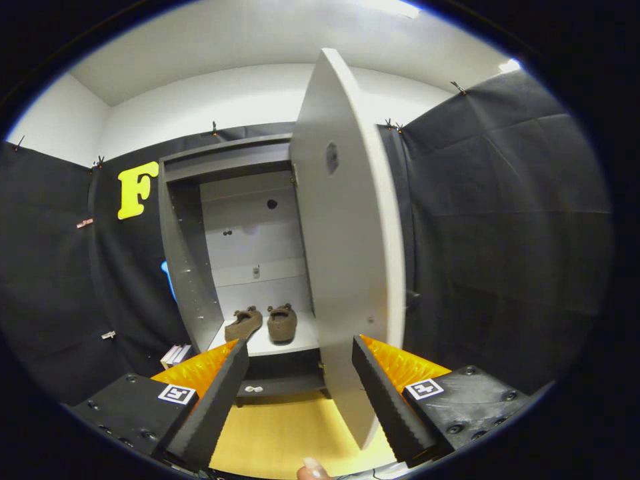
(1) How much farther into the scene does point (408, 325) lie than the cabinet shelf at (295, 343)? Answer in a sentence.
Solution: The depth gap between the cabinet shelf at (295, 343) and the farther point (408, 325) is 62.6 cm.
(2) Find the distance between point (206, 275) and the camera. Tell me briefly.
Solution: Measured from the camera, point (206, 275) is 65.8 cm away.
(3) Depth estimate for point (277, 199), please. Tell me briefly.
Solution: The distance between the lens and point (277, 199) is 76.8 cm.
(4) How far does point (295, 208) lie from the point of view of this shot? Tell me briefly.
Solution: Looking through the camera, point (295, 208) is about 78.2 cm away.
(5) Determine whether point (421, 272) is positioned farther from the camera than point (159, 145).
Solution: yes
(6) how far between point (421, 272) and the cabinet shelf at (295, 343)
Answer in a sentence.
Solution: Measured point to point, point (421, 272) and the cabinet shelf at (295, 343) are 84.9 cm apart.
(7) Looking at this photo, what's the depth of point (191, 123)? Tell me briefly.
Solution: By my estimate, point (191, 123) is 81.5 cm from the camera.
